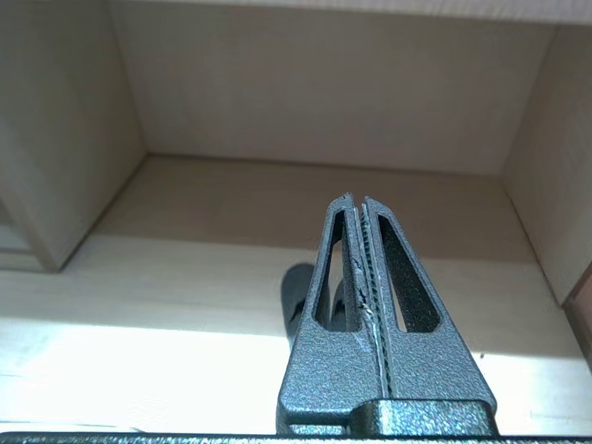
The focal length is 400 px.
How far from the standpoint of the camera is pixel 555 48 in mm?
933

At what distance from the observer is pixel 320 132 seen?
121.7cm

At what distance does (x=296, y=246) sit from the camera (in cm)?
102.5

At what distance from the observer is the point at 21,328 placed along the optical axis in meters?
0.877

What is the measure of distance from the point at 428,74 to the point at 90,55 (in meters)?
0.866

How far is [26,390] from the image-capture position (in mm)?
777

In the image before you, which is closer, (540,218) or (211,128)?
(540,218)

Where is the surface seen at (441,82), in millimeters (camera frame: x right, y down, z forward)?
(401, -383, 1065)

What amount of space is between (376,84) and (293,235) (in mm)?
480

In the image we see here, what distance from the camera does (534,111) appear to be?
1013 millimetres

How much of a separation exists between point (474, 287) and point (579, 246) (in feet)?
0.770

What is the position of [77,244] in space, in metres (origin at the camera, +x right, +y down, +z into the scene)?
(-0.538, 0.056, 1.034)

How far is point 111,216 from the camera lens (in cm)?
112.9

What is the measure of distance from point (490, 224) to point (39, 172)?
1.098 m

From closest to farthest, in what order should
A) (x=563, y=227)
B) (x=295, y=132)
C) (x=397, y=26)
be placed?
(x=563, y=227) → (x=397, y=26) → (x=295, y=132)

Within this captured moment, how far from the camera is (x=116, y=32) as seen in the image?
1120mm

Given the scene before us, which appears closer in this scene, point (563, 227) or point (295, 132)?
point (563, 227)

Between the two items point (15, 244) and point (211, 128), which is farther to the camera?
point (211, 128)

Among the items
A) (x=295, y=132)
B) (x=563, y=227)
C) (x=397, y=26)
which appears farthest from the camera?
(x=295, y=132)

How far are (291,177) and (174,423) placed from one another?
0.742 metres

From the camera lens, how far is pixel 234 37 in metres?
1.080

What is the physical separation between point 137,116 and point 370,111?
2.331 feet

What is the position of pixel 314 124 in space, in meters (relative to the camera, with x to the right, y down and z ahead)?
(0.058, -0.293, 1.202)
